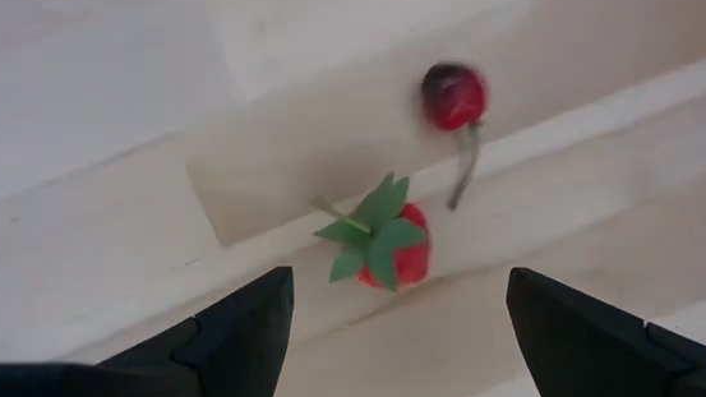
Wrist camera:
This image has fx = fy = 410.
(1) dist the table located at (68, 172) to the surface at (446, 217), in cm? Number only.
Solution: 14.0
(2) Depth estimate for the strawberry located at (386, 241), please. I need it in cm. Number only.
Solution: 13.4
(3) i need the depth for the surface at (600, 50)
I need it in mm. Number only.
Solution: 163
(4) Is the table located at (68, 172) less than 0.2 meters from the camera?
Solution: yes
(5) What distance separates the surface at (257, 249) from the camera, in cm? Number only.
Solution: 15.5
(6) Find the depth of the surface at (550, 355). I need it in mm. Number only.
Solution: 80
